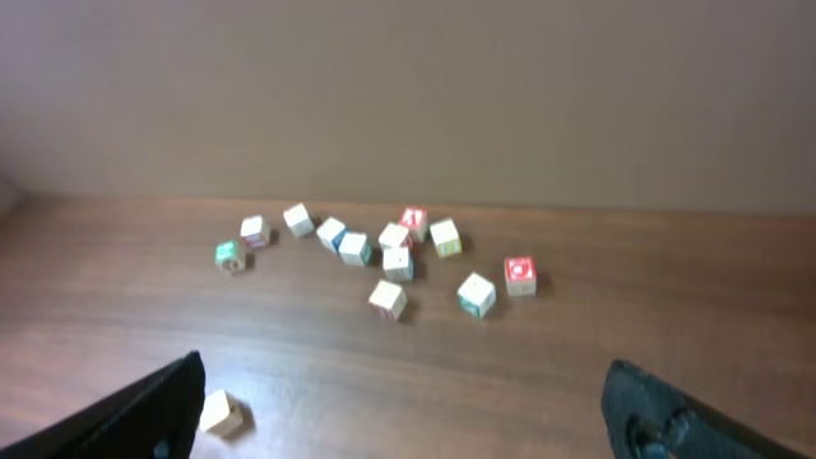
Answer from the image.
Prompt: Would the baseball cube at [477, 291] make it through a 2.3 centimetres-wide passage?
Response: no

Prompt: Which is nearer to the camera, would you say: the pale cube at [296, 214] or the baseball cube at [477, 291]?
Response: the baseball cube

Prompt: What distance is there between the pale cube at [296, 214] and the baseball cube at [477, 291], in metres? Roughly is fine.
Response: 0.28 metres

